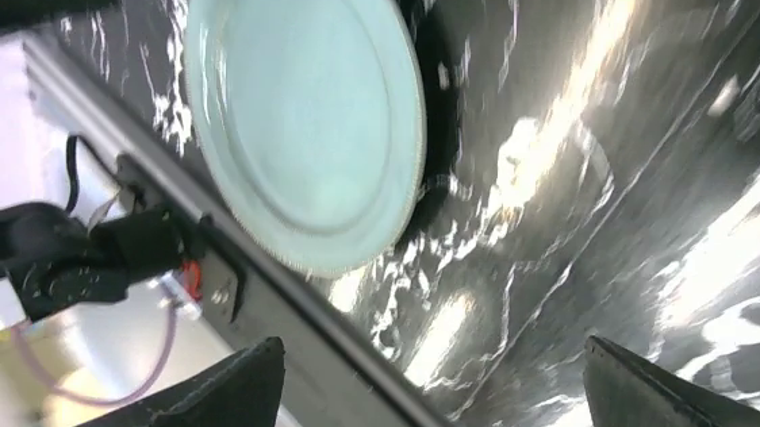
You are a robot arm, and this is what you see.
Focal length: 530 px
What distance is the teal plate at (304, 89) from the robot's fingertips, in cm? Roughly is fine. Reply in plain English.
About 26 centimetres from the teal plate.
